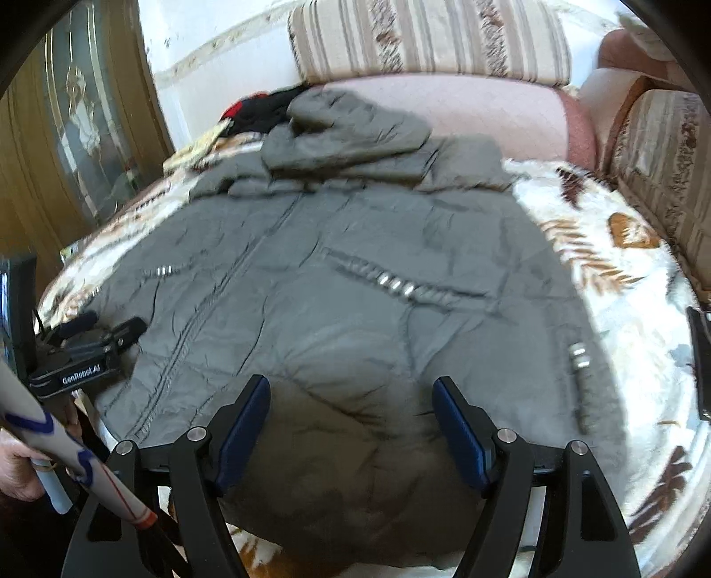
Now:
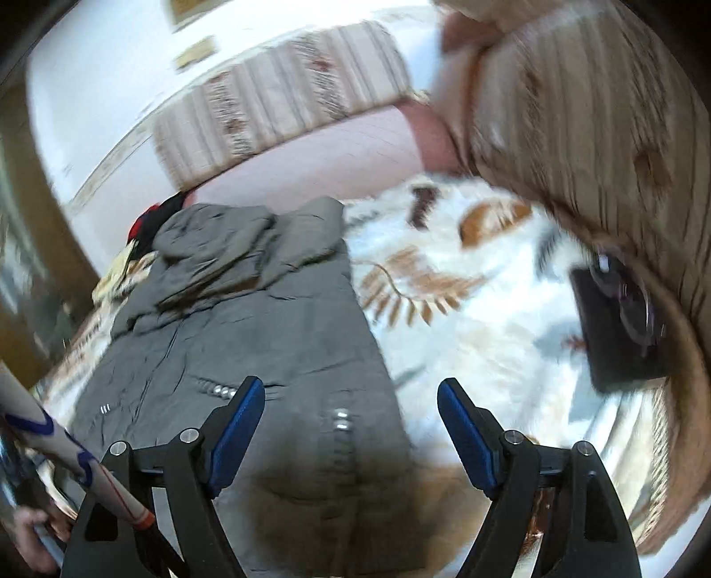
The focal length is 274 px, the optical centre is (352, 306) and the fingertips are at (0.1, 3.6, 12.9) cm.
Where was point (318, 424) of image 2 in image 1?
[554, 355]
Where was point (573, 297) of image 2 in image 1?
[689, 330]
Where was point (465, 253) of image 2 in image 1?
[616, 250]
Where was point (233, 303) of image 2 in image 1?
[385, 194]
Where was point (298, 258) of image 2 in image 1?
[473, 177]
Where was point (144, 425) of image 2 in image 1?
[238, 299]
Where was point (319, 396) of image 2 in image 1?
[546, 325]
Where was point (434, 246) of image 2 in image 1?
[590, 230]
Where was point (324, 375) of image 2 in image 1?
[543, 303]
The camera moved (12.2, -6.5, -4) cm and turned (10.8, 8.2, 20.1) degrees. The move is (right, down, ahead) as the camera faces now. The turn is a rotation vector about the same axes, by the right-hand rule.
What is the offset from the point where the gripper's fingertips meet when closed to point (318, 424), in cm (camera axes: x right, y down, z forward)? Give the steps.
Same point in image 1: (554, 355)
Lens distortion: too large to triangulate
Estimated depth ≈ 17.6 cm
Right of the camera ≈ -2.3 cm
Down from the camera ≈ 8.2 cm
Offset = (right, down, depth) − fingertips = (-2.3, 8.2, 17.6) − (0.1, 3.6, 12.9) = (-2.4, 4.6, 4.7) cm
Would the fingertips close on that exact spot? no
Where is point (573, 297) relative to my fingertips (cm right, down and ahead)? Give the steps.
Same point in image 1: (689, 330)
Lens distortion: too large to triangulate
Estimated depth ≈ 20.3 cm
Right of the camera ≈ 21.7 cm
Down from the camera ≈ -0.9 cm
Offset = (right, down, depth) − fingertips = (21.7, -0.9, 20.3) − (0.1, 3.6, 12.9) = (21.6, -4.5, 7.4) cm
Would the fingertips close on that exact spot? no
